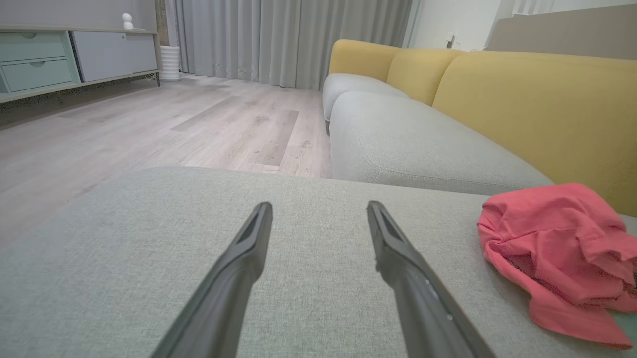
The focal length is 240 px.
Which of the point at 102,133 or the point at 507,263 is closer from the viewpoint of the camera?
the point at 507,263

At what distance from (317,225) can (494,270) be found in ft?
0.630

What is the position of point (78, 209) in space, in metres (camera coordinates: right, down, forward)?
(-0.283, 0.023, 0.277)

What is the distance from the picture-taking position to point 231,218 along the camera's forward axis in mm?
279

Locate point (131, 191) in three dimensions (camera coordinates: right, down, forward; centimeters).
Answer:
(-24.7, 0.1, 31.6)

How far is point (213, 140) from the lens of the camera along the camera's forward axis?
1417 millimetres

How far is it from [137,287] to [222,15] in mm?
3820

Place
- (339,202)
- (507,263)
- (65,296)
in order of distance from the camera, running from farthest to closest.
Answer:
(339,202)
(507,263)
(65,296)

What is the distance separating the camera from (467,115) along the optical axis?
115.4cm

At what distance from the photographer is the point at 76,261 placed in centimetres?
20.9

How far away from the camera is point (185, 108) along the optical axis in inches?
75.34

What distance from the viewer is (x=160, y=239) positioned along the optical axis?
0.787 ft

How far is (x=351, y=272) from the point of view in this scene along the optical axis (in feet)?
0.741

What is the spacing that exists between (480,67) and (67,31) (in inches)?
93.91

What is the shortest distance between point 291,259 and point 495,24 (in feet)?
6.587

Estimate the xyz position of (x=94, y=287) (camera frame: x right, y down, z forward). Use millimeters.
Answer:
(-181, 79, 189)

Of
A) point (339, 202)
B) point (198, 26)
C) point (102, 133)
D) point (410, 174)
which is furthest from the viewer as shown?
point (198, 26)

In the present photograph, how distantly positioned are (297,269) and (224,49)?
12.451 ft

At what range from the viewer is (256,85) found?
3.174 meters

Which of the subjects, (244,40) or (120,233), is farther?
(244,40)

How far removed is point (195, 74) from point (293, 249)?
3.886 metres

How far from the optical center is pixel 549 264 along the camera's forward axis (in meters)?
0.198

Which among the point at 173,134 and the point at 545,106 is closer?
the point at 545,106
